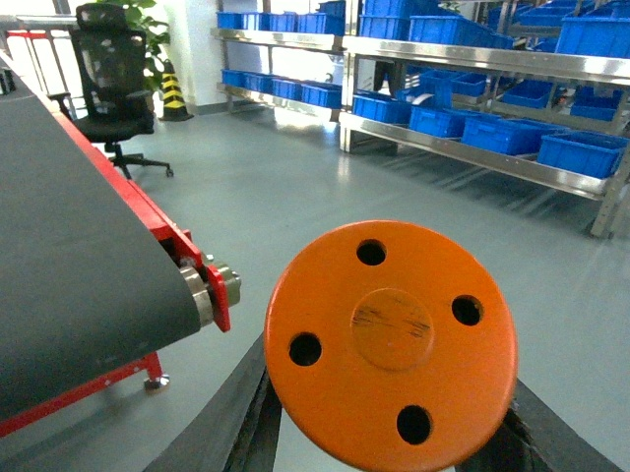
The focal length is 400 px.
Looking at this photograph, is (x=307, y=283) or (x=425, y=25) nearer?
(x=307, y=283)

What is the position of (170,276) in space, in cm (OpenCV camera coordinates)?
(-18.8, 4.1, 49.2)

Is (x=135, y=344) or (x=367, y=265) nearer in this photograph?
(x=367, y=265)

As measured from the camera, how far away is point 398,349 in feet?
0.22

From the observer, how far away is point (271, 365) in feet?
0.22

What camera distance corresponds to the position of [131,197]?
0.69 meters

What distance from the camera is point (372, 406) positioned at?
0.213 ft

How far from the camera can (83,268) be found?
0.50 meters

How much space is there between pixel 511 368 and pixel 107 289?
1.608 ft

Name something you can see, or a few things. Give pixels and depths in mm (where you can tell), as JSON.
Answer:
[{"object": "orange cap", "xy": [391, 339], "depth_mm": 67}, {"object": "floor", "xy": [296, 188]}]

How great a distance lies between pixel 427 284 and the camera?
0.07m

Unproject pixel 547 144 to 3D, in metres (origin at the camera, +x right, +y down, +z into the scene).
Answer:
(1.264, -0.561, 2.189)

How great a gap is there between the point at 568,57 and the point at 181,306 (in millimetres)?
2247

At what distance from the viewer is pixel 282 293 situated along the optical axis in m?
0.07

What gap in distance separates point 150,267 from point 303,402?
0.49m

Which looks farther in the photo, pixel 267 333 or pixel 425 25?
pixel 425 25

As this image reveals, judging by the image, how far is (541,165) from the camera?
221.4 centimetres

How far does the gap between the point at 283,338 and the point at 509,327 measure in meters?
0.04
